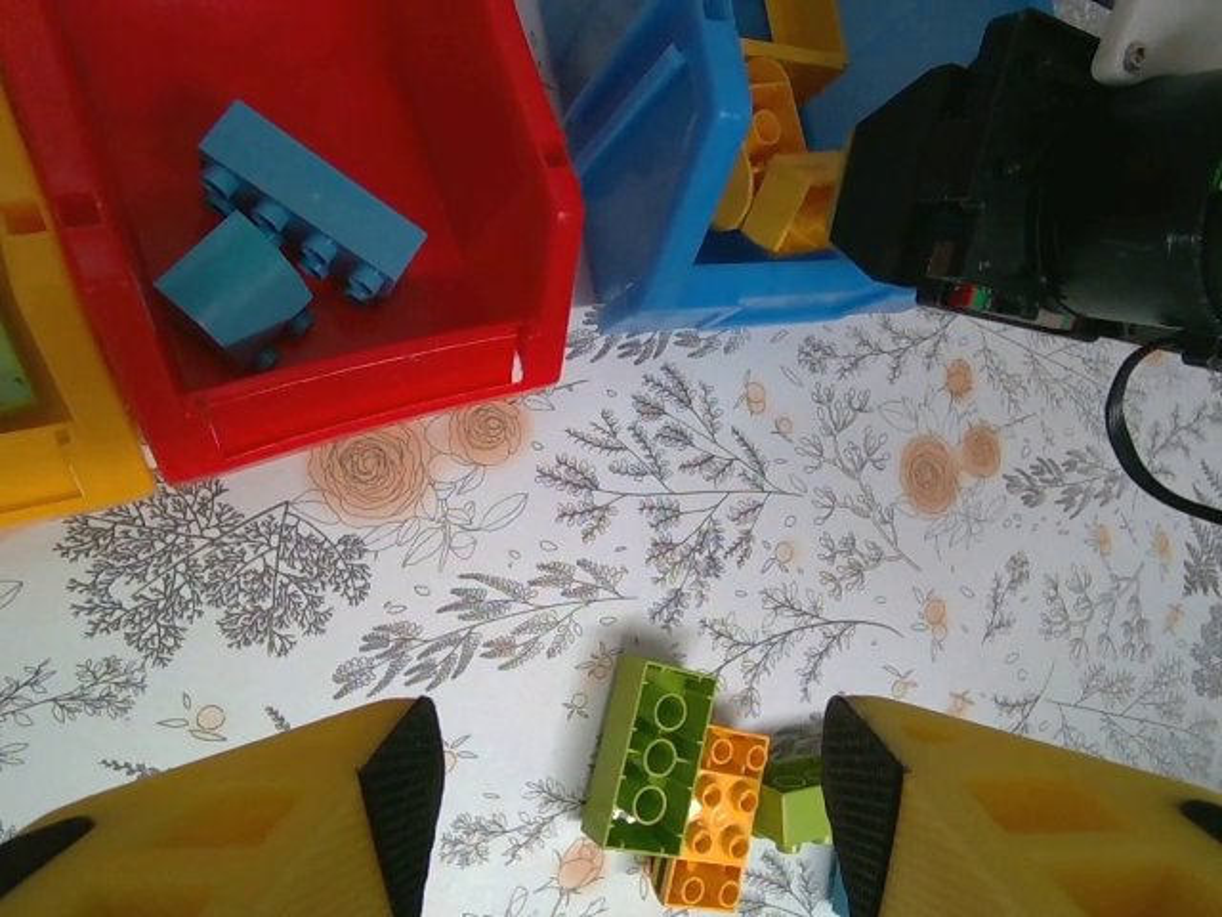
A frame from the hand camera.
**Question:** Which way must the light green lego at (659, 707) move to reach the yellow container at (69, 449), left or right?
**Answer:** left

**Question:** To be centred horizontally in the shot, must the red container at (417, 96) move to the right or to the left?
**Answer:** right

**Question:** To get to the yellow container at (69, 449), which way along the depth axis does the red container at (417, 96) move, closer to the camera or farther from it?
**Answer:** closer

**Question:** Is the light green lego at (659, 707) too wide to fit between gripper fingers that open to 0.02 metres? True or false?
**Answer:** true

